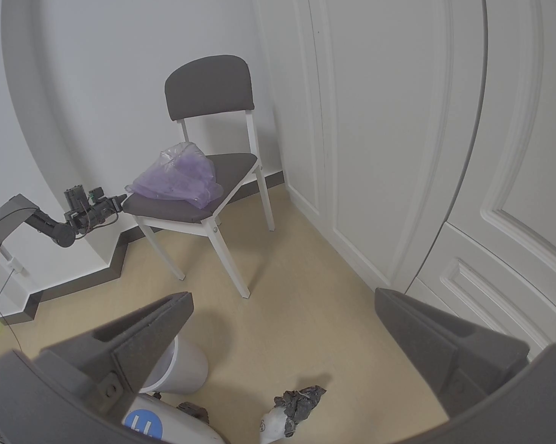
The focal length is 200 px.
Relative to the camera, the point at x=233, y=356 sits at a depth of 58 centimetres.
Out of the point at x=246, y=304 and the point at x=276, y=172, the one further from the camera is the point at x=276, y=172.
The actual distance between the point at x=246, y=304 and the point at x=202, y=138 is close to 83 centimetres.
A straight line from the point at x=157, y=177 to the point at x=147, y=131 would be 50 centimetres long.
